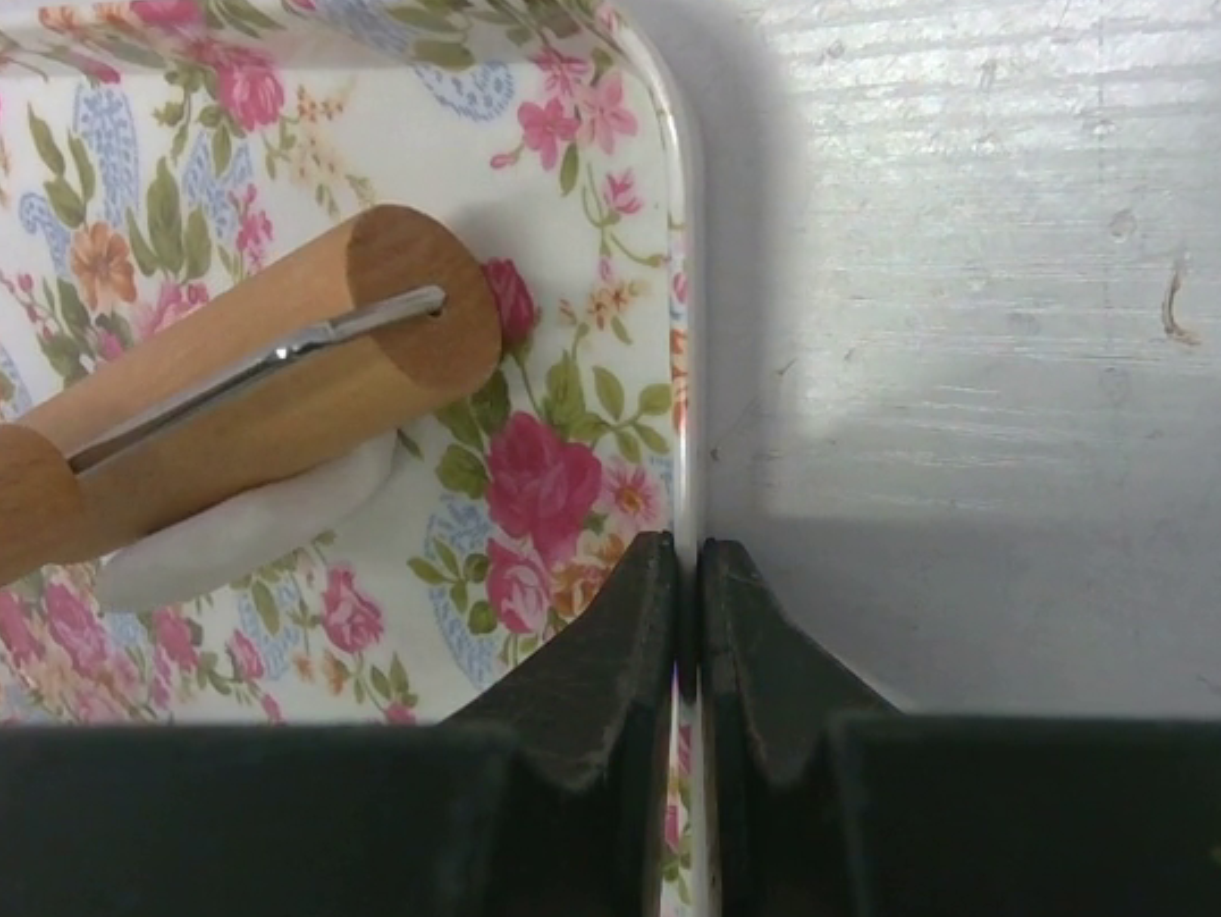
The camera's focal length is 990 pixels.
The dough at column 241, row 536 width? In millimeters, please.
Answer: 12 millimeters
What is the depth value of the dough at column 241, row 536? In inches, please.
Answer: 6 inches
